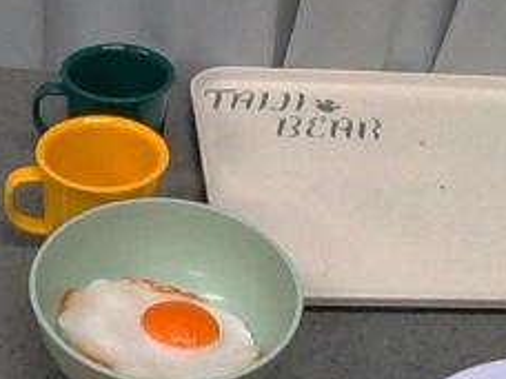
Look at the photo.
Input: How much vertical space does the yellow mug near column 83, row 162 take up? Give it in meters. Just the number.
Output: 0.070
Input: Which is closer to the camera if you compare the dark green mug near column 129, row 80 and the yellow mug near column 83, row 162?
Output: yellow mug
